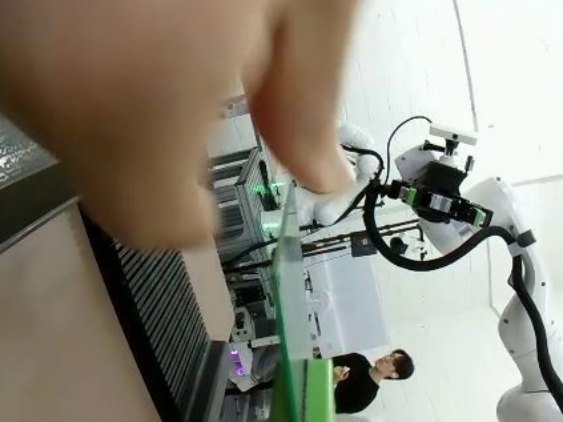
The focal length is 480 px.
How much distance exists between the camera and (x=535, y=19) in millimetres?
3738

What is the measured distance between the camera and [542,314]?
0.746m

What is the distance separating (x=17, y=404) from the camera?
0.874 feet

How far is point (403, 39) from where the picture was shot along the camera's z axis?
389.1cm

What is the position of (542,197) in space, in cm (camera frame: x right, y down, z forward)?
(255.5, -17.5, 427.1)

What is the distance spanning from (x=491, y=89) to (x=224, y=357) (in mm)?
4094

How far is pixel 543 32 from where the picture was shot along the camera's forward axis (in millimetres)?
3773

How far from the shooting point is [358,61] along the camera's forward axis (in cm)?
397.7

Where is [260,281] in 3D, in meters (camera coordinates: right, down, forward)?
(-0.112, 0.368, 2.504)

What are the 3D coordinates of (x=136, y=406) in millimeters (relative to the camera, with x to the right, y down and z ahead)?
(-145, 191, 435)

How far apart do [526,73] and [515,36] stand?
35.8 centimetres

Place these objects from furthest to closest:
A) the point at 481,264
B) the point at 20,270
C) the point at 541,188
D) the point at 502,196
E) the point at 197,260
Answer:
the point at 481,264, the point at 541,188, the point at 502,196, the point at 197,260, the point at 20,270

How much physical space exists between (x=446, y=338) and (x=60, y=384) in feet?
15.163

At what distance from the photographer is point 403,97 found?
159.76 inches

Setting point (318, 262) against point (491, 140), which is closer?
point (318, 262)

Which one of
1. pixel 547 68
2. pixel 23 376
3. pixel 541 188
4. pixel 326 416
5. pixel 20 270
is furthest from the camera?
pixel 541 188

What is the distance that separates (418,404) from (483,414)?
1.906 feet

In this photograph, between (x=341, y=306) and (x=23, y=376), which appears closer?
(x=23, y=376)

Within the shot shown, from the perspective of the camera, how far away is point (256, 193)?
2.476 meters

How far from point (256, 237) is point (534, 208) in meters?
3.293

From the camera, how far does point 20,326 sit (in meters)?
0.295

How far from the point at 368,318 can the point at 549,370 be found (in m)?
1.786

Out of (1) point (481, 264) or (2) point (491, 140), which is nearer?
(2) point (491, 140)
